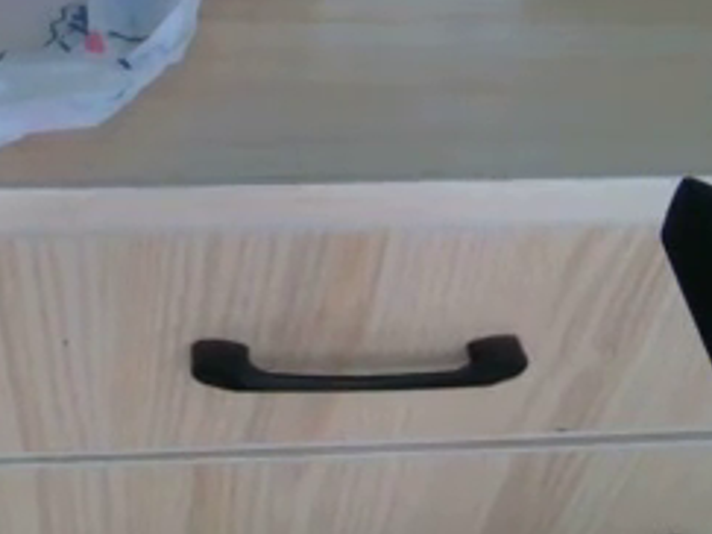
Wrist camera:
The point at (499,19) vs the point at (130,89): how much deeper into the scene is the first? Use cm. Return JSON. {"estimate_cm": 10.0}
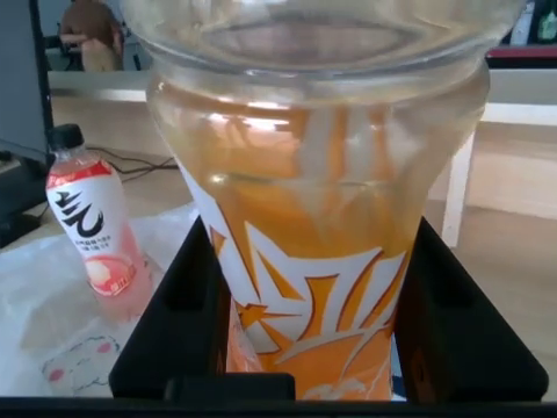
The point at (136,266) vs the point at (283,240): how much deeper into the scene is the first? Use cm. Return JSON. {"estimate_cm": 32.7}
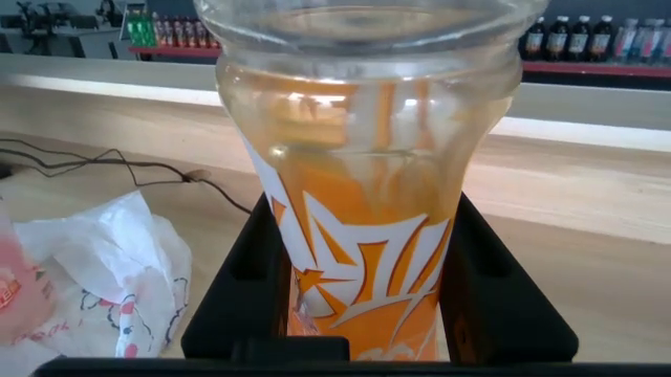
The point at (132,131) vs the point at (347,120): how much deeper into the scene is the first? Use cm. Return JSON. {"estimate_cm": 57.0}
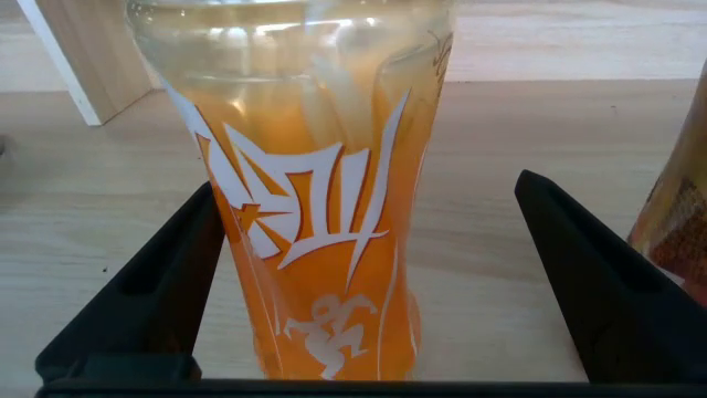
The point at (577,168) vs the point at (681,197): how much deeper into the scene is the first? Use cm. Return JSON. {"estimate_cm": 13.4}
